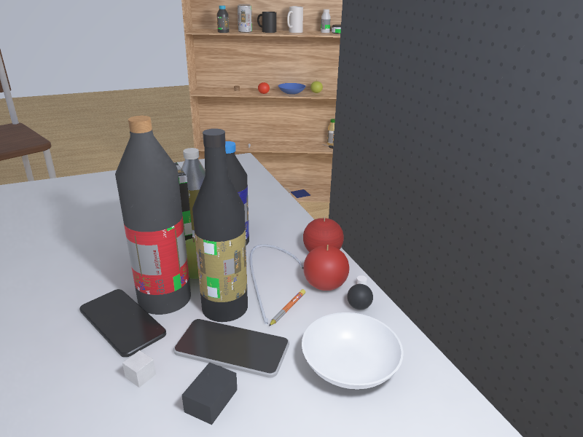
Quick one: depth of the bottle located at (x=220, y=236)?
[a] 0.67 meters [b] 1.09 meters
=> a
What's the z-distance of the phone located at (x=232, y=347) from the camera?
[a] 0.37 meters [b] 0.68 meters
=> b
From the camera, how far is pixel (x=316, y=137)?
[a] 2.60 meters [b] 1.59 meters [c] 0.97 meters
=> a
What's the range from the camera to pixel (x=464, y=356)?
[a] 0.60 meters [b] 1.99 meters [c] 1.10 meters
=> c
Are the camera and the block located at (x=210, y=392) separated by more than 0.3 meters?
[a] Yes [b] No
=> a
Is pixel (x=553, y=329) further away from the camera than pixel (x=216, y=280)?
[a] No [b] Yes
=> b
camera to pixel (x=145, y=193) distance pls
[a] 0.32 meters [b] 0.65 meters
=> b
